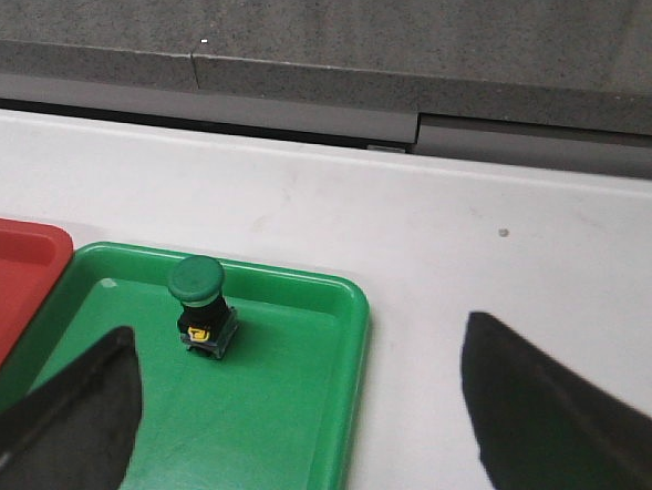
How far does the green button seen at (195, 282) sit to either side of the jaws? Left by 7.1 centimeters
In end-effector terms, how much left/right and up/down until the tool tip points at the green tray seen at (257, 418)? Left by 3.0 centimeters / down by 19.6 centimeters
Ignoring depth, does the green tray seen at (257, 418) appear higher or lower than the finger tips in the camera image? Lower
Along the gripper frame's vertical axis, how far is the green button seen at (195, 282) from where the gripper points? Down by 10.2 centimeters
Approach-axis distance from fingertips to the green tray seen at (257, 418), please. About 20.6 centimeters
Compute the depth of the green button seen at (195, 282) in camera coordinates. About 36.5 centimeters
